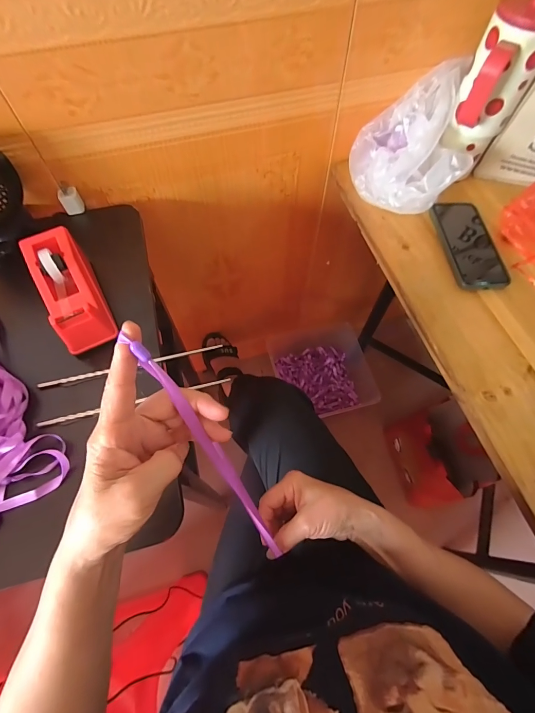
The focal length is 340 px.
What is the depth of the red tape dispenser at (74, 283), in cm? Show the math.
Edges: (44, 231), (94, 348)
Actual size ≈ 16.0 cm
Size in pixels = √((94 - 44)² + (348 - 231)²) = 127 px
Distance from the camera = focal length × actual size / size in pixels = 340 × 16.0 / 127 = 42.8 cm
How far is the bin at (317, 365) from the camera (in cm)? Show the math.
Edges: (276, 375), (362, 351)
Actual size ≈ 30.8 cm
Size in pixels = √((362 - 276)² + (375 - 351)²) = 89 px
Distance from the camera = focal length × actual size / size in pixels = 340 × 30.8 / 89 = 117.7 cm
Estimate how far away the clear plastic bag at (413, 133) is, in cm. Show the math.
Edges: (348, 165), (472, 60)
Actual size ≈ 25.3 cm
Size in pixels = √((472 - 348)² + (165 - 60)²) = 162 px
Distance from the camera = focal length × actual size / size in pixels = 340 × 25.3 / 162 = 53.1 cm
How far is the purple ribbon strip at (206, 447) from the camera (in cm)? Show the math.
Edges: (121, 331), (281, 555)
Actual size ≈ 24.5 cm
Size in pixels = √((281 - 121)² + (555 - 331)²) = 275 px
Distance from the camera = focal length × actual size / size in pixels = 340 × 24.5 / 275 = 30.3 cm
